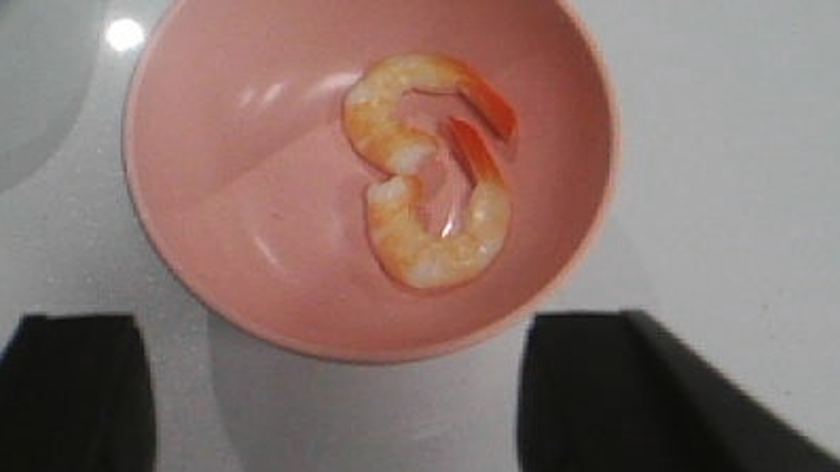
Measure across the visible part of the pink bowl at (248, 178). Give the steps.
Real size ≈ 13.4 cm
Edge pixels: (125, 139), (616, 139)
Apparent size = 616 - 125 = 491 px
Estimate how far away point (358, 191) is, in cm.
33.1
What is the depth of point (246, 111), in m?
0.332
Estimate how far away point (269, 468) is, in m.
0.302
